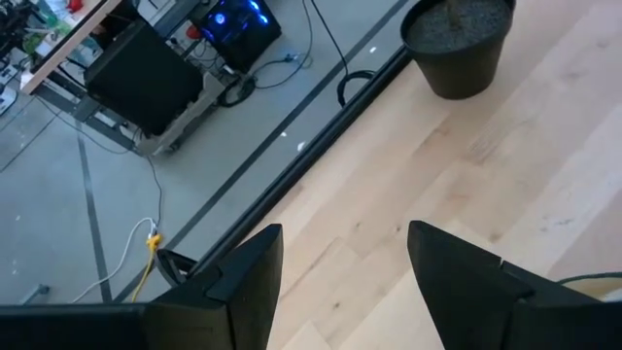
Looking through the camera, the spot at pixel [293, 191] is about 18.1 inches away.
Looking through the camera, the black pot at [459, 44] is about 13.8 inches away.
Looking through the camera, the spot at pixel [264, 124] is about 75.8 inches away.
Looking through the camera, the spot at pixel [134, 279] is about 66.3 inches away.
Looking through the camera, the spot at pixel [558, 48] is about 15.4 inches away.
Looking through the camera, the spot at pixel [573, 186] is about 12.1 inches away.
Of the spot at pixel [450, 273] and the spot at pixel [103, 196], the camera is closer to the spot at pixel [450, 273].
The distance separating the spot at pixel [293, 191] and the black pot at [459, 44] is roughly 11.0 inches.
